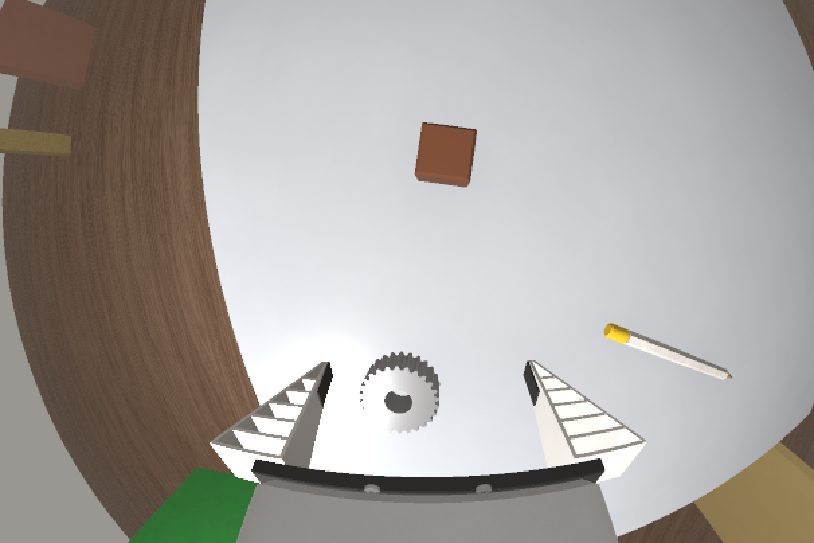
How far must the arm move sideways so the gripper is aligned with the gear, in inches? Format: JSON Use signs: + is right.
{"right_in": -0.6}
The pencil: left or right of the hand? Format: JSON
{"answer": "right"}
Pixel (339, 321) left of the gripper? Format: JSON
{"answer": true}
